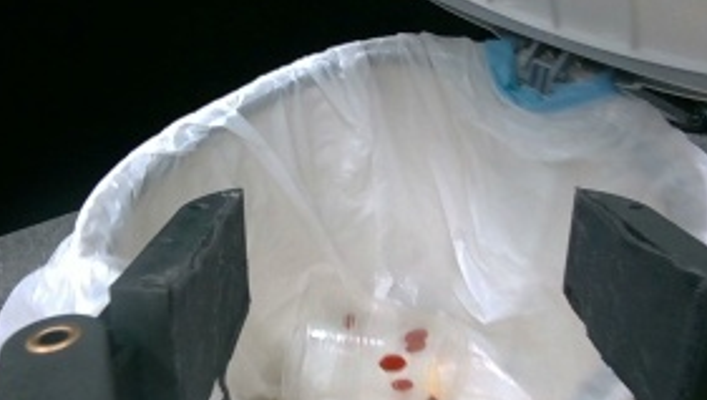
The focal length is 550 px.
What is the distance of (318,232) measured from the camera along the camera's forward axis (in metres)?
0.311

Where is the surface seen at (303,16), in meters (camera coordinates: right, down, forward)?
(-0.113, -0.416, 1.229)

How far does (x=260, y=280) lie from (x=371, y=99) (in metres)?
0.115

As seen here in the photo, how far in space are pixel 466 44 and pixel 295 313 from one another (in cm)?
18.2

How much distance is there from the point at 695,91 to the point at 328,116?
15.6 centimetres

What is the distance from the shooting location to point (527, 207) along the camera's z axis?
259 mm

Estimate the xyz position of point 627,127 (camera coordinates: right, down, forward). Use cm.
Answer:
(10.5, -2.8, 20.8)

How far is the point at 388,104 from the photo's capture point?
0.905ft

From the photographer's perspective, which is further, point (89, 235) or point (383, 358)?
point (383, 358)

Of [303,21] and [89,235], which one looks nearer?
[89,235]

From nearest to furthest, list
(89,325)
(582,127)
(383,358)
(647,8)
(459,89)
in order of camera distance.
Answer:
(89,325) < (647,8) < (582,127) < (459,89) < (383,358)

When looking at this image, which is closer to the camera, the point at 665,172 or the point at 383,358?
the point at 665,172

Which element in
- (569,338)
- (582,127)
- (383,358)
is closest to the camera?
(582,127)

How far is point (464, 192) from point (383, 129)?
0.180ft

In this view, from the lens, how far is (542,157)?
0.225 metres

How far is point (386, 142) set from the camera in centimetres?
29.2

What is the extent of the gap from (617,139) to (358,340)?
0.662ft

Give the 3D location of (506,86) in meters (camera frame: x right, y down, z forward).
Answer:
(0.067, -0.050, 0.237)

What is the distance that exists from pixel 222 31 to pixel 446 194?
100.0 centimetres

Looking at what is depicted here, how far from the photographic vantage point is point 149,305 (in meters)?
0.066

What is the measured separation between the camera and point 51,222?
142.7 centimetres

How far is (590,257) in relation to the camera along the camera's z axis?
91mm

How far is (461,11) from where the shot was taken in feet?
0.811
